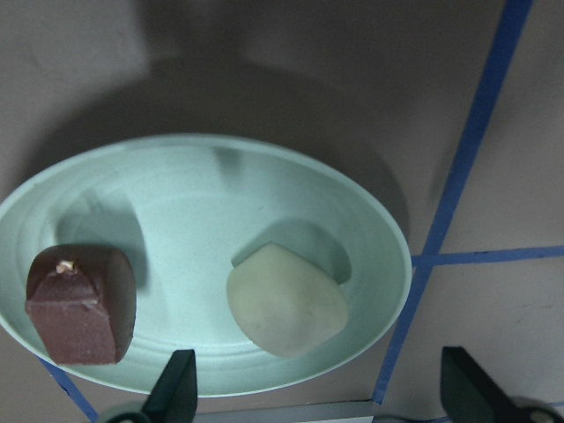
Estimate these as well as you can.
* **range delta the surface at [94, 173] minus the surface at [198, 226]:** -32 millimeters
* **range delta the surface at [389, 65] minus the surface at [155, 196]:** -28 millimeters
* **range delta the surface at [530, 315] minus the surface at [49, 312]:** 119 millimeters
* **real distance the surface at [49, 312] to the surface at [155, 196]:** 62 millimeters
